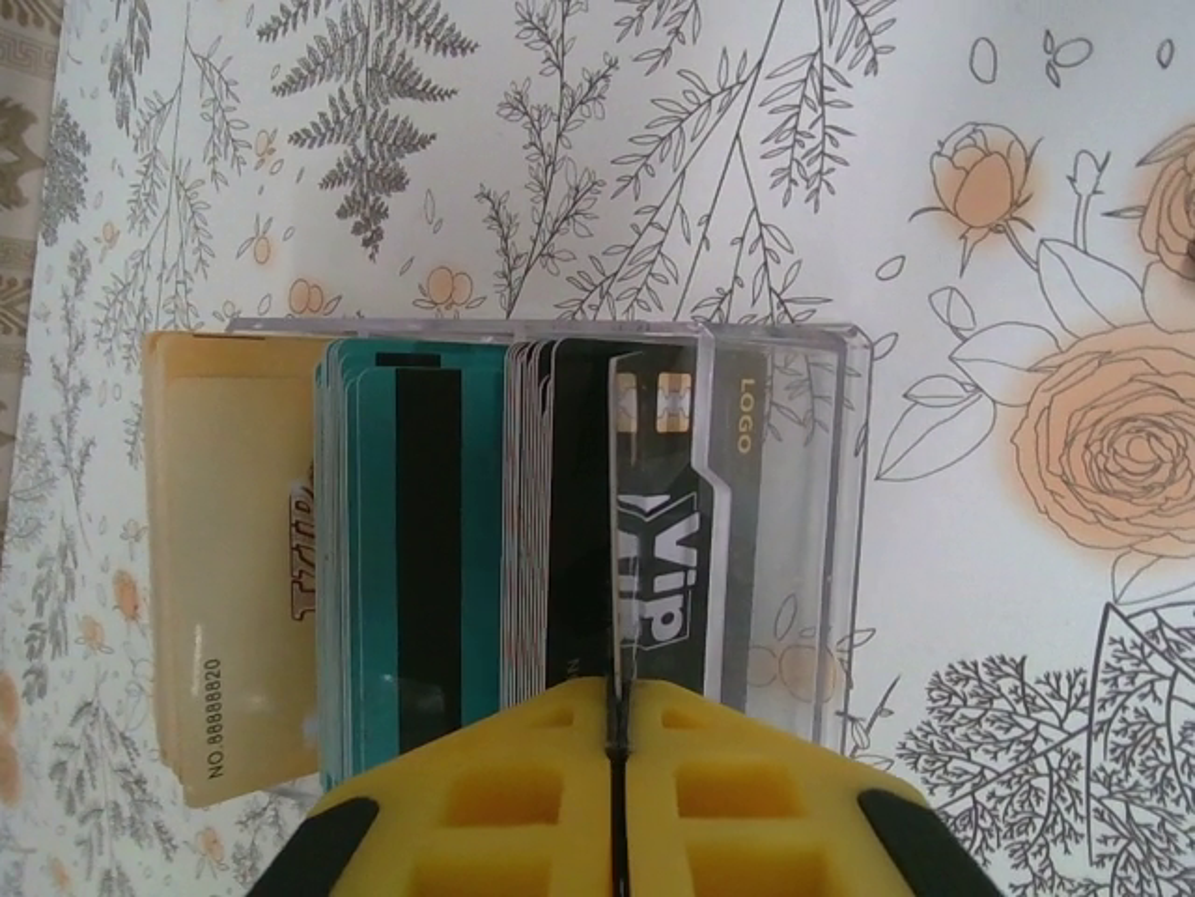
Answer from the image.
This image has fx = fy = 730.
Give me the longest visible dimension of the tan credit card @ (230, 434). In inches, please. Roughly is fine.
Around 4 in.

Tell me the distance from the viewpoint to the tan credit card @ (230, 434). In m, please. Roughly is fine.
Around 0.14 m.

